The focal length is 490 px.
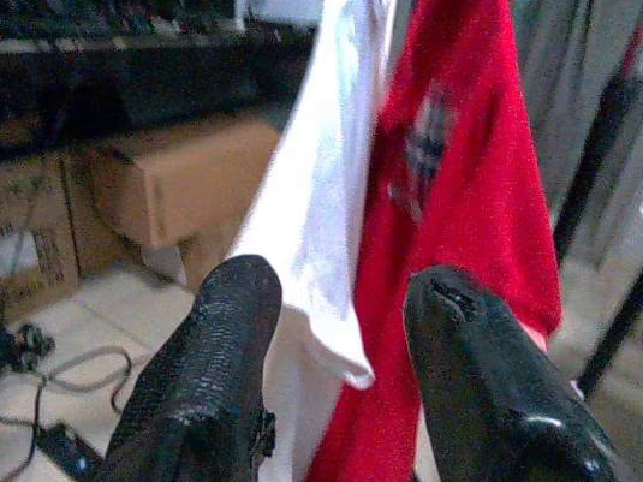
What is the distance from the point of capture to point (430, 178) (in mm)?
352

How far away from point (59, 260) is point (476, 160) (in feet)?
4.241

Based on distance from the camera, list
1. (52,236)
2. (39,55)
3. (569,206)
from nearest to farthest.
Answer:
(569,206) → (39,55) → (52,236)

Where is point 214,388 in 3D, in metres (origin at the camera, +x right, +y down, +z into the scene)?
(-0.014, 0.019, 0.061)

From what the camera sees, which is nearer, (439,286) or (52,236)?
(439,286)

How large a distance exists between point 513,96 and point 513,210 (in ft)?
0.216

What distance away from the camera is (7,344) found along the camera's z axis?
1.059 metres

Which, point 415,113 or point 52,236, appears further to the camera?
point 52,236

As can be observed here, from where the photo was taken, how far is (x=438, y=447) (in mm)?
82

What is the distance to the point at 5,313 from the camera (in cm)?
121.0

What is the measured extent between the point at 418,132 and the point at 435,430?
29.6 cm

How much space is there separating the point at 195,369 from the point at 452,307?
0.042 meters

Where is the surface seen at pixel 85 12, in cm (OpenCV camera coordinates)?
(-50.8, -49.2, 103.8)

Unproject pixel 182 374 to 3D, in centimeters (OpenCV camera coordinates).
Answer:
(-1.8, 1.7, 6.1)

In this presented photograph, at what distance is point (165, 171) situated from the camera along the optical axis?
1.148m

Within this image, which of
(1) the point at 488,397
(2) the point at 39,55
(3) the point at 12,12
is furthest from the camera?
(3) the point at 12,12

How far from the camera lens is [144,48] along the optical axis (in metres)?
0.924

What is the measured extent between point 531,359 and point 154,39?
104.8cm

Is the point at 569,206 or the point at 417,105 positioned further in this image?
the point at 569,206

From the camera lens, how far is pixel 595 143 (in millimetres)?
565

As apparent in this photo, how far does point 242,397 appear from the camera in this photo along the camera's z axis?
6.2 centimetres

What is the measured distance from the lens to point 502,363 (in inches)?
2.60

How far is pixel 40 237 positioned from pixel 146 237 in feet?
0.939
